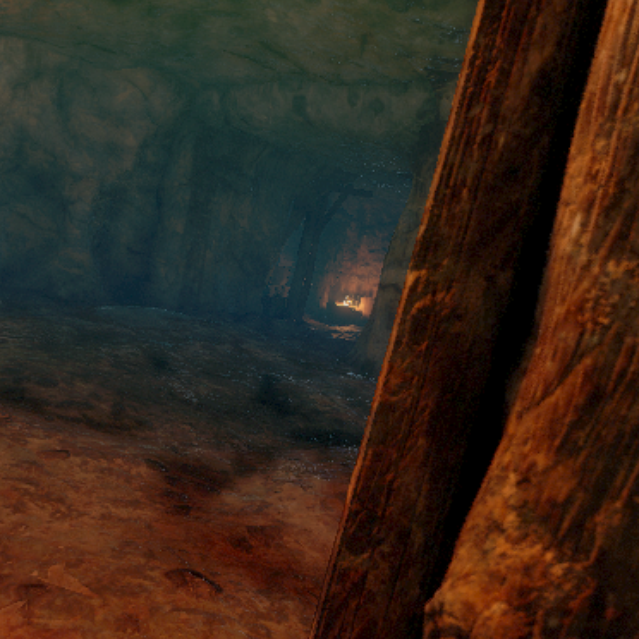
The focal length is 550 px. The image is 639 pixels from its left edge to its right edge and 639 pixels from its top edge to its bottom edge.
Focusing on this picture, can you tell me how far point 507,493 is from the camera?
62 cm

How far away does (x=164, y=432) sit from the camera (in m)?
4.85

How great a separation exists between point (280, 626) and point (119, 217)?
1203cm

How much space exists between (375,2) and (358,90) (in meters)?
3.12

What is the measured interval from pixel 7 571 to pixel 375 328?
8.30m

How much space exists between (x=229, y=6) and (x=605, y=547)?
903cm

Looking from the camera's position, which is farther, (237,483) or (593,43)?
(237,483)

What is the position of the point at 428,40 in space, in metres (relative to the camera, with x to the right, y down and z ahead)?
(1.47, -3.92, 8.01)

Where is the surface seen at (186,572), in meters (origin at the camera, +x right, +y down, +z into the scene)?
(-0.71, 1.34, 2.83)

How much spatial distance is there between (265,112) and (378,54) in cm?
349

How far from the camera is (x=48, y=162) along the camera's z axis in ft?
37.0

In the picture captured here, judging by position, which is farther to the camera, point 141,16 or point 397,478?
point 141,16

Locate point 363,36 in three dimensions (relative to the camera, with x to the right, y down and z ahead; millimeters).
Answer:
(597, -4212, 8355)

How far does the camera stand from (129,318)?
32.3ft

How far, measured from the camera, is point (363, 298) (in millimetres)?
20340

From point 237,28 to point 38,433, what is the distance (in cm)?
759

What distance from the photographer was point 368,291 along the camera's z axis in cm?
2132

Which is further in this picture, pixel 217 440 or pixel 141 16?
pixel 141 16

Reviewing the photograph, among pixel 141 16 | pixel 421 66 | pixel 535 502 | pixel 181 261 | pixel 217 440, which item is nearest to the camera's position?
pixel 535 502

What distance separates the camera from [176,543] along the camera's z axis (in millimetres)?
3094

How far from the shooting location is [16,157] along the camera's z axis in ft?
36.8

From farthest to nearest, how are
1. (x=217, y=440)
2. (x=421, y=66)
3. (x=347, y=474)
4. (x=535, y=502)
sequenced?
(x=421, y=66) → (x=217, y=440) → (x=347, y=474) → (x=535, y=502)

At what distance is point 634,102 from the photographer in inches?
22.7
